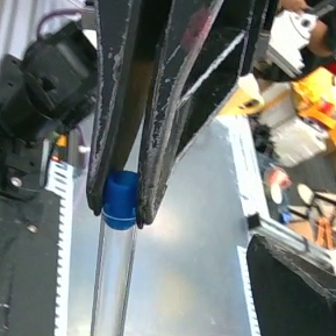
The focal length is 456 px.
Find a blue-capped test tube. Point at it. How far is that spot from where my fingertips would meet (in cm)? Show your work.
Where the fingertips would meet: at (113, 249), depth ≈ 14.9 cm
Blue-capped test tube: at (110, 305), depth ≈ 15.4 cm
Ahead = object depth - fingertip depth = 15.4 - 14.9 = 0.5 cm
Right of the fingertips ≈ -0.1 cm
Down from the fingertips ≈ 2.0 cm
Total distance = sqrt(ahead^2 + right^2 + down^2) = sqrt(0.5^2 + (-0.1)^2 + 2.0^2) = 2.1 cm
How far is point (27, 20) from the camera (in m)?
0.64
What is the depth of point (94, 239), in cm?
54.6
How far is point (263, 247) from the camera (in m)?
0.13
